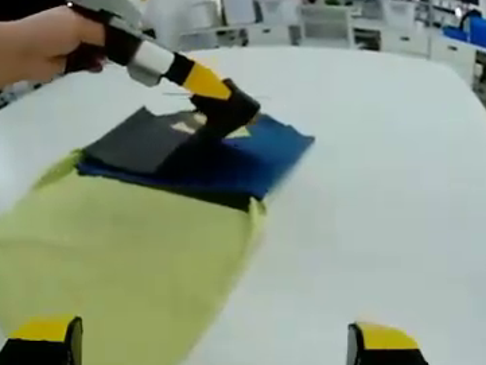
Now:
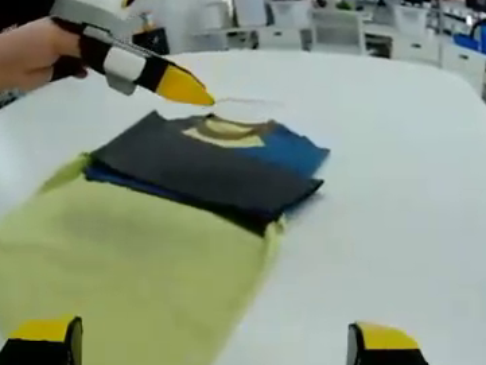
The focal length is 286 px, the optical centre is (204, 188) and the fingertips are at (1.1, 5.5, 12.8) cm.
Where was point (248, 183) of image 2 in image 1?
[233, 172]
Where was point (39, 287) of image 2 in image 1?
[35, 280]
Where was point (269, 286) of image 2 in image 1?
[253, 269]
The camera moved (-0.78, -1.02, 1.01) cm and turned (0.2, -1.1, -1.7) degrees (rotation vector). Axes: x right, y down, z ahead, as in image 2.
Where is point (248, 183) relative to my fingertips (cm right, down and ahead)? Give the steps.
Same point in image 1: (233, 172)
Lens distortion: small
Without the rotation = (233, 172) rotated by (-0.2, 1.1, 1.7) degrees = (239, 174)
Parallax in x = 239 - 248 = -9 px, too small to triangulate
Depth by eye ≈ 29.8 cm
Right of the camera = (x - centre x) * depth / focal length = (248 - 204) * 29.8 / 286 = 4.6 cm
Down from the camera = (y - centre y) * depth / focal length = (183 - 188) * 29.8 / 286 = -0.5 cm
From the fingertips = (right, down, depth) - fingertips = (4.6, -0.5, 29.8) - (1.1, 5.5, 12.8) = (3.5, -6.0, 17.0) cm
If I closed now, would that point be between the fingertips? no
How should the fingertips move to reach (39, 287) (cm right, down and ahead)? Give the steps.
Same point in image 1: (35, 280)
Lens distortion: too large to triangulate
Depth by eye ≈ 23.1 cm
Right of the camera ≈ -15.9 cm
Down from the camera ≈ 9.5 cm
From the fingertips = (right, down, depth) - fingertips = (-15.9, 9.5, 23.1) - (1.1, 5.5, 12.8) = (-17.0, 4.0, 10.3) cm
If I closed now, would that point be between the fingertips? no
